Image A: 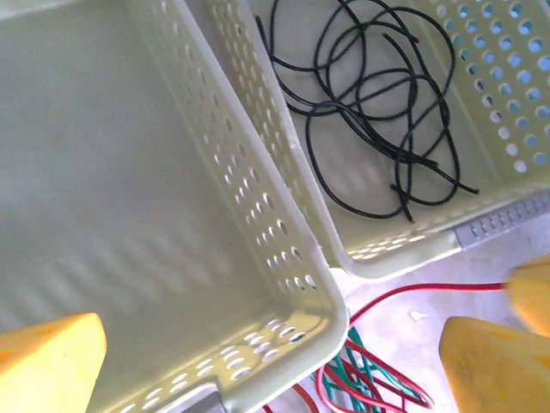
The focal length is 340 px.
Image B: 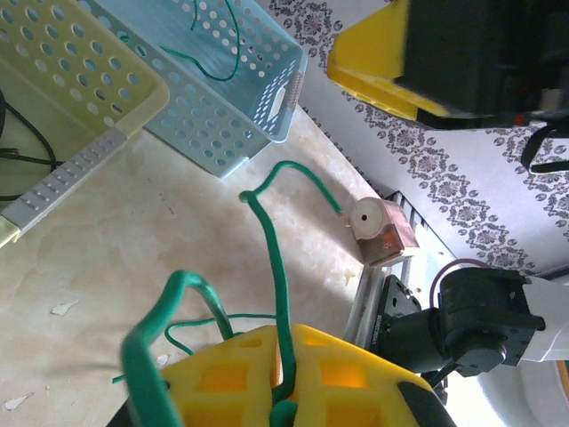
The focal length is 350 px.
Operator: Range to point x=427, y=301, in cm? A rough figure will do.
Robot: 52 centimetres.
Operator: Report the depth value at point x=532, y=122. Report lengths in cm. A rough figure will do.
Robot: 17 centimetres.
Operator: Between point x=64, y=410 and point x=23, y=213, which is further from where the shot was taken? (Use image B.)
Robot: Point x=64, y=410.
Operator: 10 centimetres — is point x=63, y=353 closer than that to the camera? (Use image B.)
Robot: No.
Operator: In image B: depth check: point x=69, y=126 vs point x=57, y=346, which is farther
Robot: Point x=69, y=126.
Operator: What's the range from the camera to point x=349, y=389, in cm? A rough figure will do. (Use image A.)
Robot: 21 centimetres.
